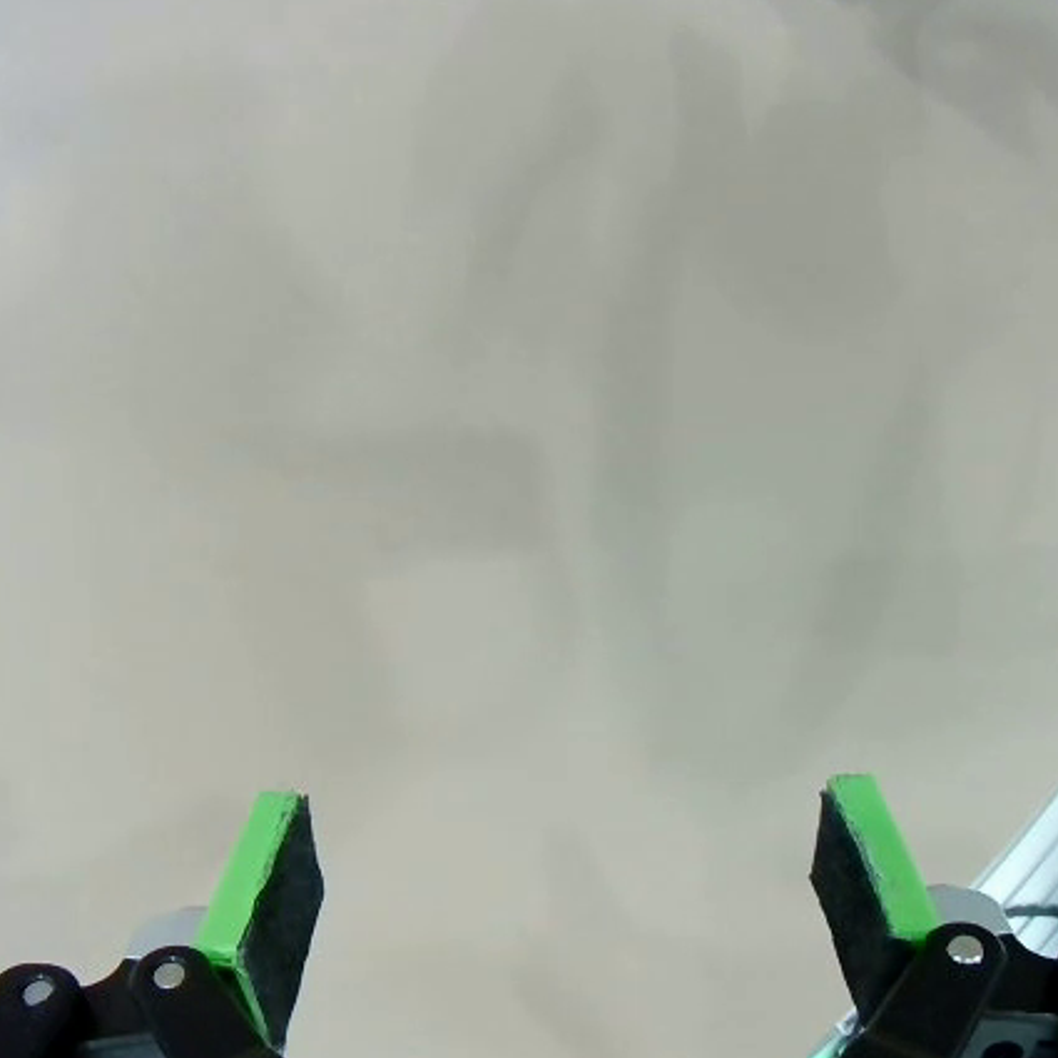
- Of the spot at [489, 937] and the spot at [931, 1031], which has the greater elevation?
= spot at [931, 1031]
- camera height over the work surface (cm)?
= 26.1
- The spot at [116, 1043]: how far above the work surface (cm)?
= 17.7
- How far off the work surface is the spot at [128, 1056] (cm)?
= 17.6
